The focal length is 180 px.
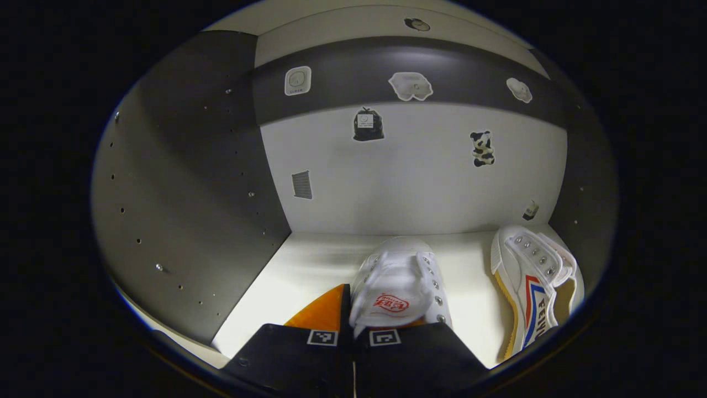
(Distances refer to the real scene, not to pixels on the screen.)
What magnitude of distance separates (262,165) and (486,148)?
0.30 m

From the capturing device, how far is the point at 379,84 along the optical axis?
153 mm

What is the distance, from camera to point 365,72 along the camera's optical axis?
0.15m

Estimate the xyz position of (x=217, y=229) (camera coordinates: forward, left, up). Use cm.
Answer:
(14.8, 14.5, -3.4)

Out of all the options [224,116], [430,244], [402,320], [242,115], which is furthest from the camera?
[430,244]

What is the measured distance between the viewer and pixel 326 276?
0.655 feet

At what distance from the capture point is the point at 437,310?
8.3 centimetres

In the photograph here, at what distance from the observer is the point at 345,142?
198mm

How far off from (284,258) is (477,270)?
0.871ft

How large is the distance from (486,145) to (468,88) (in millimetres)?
82

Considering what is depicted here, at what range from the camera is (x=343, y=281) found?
189 millimetres

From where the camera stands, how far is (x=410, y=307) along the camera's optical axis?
0.09 m

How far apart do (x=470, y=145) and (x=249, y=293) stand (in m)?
0.34

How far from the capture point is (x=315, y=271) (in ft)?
0.69

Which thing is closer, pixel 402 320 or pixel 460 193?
pixel 402 320

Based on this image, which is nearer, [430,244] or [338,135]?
[338,135]

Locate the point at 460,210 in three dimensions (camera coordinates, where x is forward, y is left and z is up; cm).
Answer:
(21.4, -15.1, -1.5)
